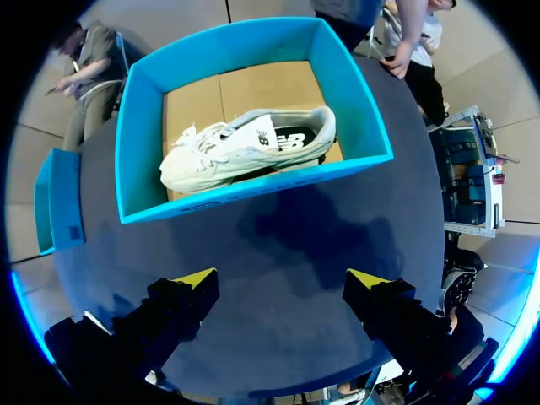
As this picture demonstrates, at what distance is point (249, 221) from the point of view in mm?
317

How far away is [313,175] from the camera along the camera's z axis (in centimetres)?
19.7

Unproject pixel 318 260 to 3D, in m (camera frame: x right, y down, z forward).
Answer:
(0.071, 0.102, 0.328)

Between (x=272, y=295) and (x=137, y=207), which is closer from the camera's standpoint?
(x=137, y=207)

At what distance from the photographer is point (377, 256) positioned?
338 mm

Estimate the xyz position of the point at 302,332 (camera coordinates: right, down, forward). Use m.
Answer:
(0.047, 0.283, 0.330)

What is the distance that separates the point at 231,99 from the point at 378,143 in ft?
0.945

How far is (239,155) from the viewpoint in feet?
0.671

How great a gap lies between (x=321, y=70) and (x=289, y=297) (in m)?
0.472

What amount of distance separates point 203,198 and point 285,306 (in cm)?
27.7

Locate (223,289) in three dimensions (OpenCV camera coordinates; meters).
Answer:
(-0.118, 0.165, 0.316)

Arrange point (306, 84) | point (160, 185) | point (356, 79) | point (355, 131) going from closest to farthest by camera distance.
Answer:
1. point (356, 79)
2. point (355, 131)
3. point (160, 185)
4. point (306, 84)

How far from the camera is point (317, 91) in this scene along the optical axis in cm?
31.7

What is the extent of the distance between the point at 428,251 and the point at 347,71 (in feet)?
1.546

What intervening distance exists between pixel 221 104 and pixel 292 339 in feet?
1.769

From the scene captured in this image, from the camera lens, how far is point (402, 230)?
0.342m

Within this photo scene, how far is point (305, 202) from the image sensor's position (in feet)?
1.062

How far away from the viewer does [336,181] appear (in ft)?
1.073

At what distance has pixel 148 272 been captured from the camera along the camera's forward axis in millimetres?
303

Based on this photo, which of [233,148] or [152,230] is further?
[152,230]

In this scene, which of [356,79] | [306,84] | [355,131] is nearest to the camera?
[356,79]

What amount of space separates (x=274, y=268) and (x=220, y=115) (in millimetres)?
320

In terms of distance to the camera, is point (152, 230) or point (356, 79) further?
point (152, 230)
